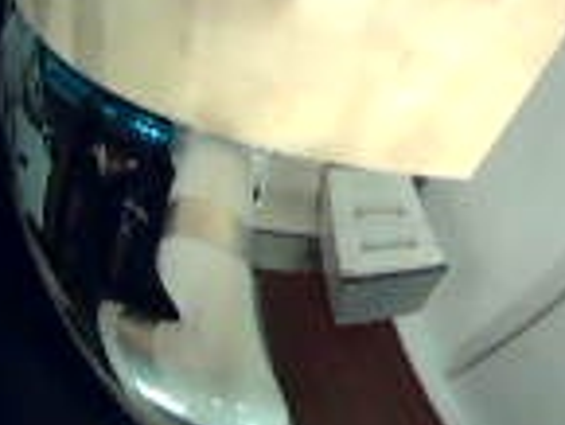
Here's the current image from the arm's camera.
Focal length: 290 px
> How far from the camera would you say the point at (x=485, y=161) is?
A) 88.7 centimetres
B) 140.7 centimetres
A
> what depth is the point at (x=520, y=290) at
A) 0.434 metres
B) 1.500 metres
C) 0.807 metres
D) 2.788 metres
C
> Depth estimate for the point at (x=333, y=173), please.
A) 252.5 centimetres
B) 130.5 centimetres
B
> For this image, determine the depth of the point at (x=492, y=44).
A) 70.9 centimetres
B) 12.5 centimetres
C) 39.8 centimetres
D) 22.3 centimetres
D
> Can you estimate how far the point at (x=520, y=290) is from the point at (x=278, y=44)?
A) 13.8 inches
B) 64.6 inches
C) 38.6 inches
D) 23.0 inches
C
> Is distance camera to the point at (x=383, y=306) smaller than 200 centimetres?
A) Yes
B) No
A
